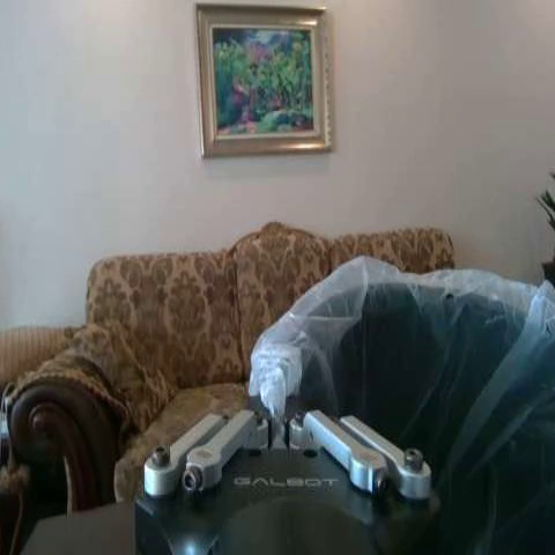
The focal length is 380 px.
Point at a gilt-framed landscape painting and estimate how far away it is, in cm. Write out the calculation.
Pixel: (264, 57)
Opposite edges: (199, 80), (328, 75)
Size in the image = √((328 − 199)² + (80 − 75)²) = 129 px
Physical size ≈ 79.6 cm
Distance = focal length × physical size / size in the image = 380 × 79.6 / 129 = 234.5 cm
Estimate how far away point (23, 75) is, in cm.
203.6
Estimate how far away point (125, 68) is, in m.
2.130
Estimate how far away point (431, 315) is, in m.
0.299
